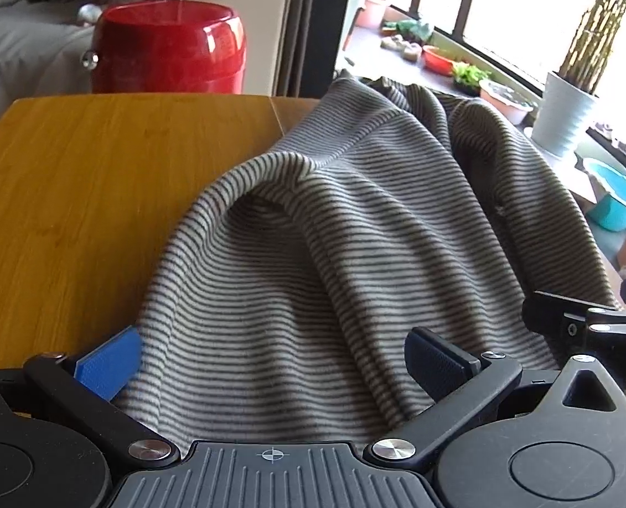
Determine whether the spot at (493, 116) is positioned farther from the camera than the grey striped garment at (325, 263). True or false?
true
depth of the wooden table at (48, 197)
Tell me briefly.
23.6 cm from the camera.
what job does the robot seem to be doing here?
handling or folding clothing
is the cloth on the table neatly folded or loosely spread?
It's loosely spread out with some creases.
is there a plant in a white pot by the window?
yes, there is
